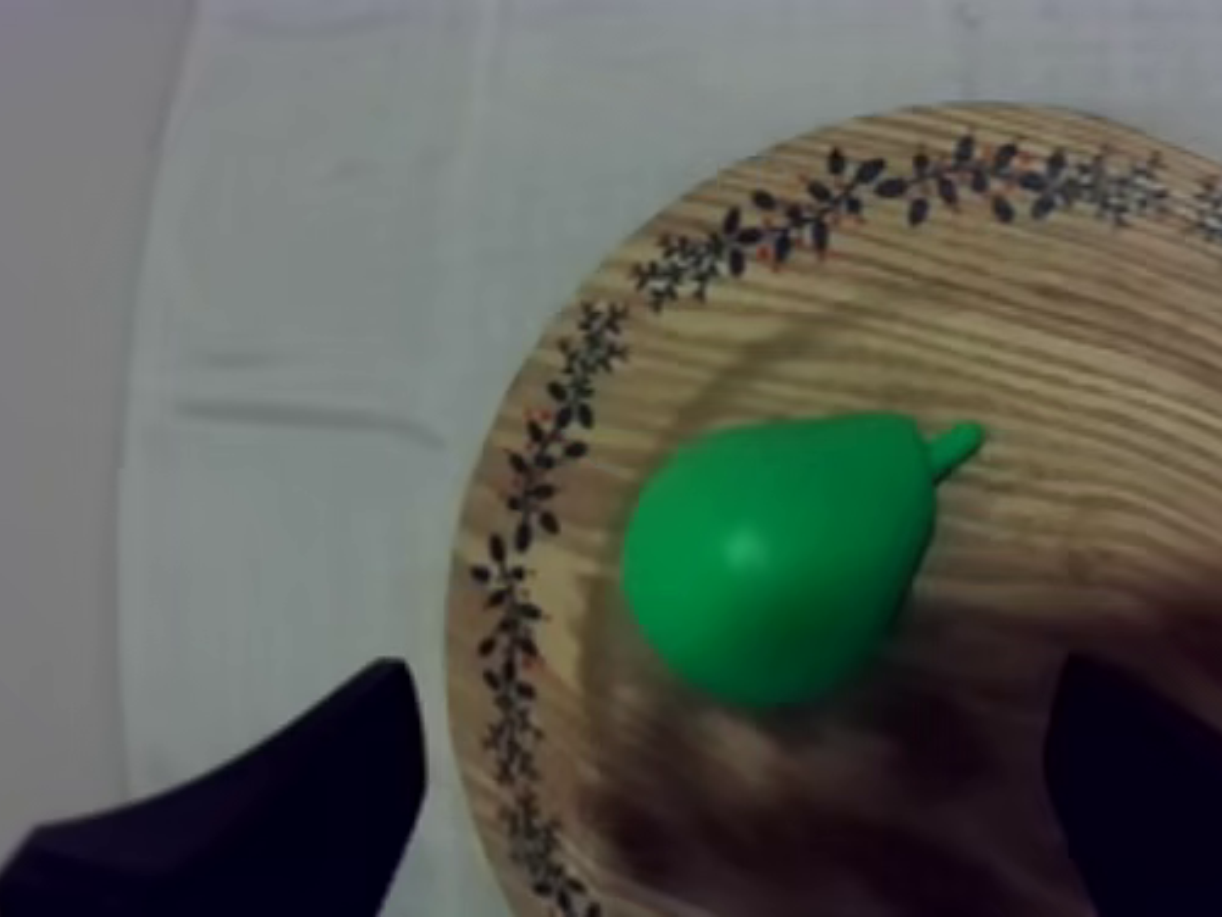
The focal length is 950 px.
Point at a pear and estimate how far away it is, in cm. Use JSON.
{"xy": [776, 559], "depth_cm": 22.2}
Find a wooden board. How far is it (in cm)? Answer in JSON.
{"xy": [1191, 415], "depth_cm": 23.1}
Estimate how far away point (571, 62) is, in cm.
31.7
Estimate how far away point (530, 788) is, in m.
0.30
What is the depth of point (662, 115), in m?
0.30
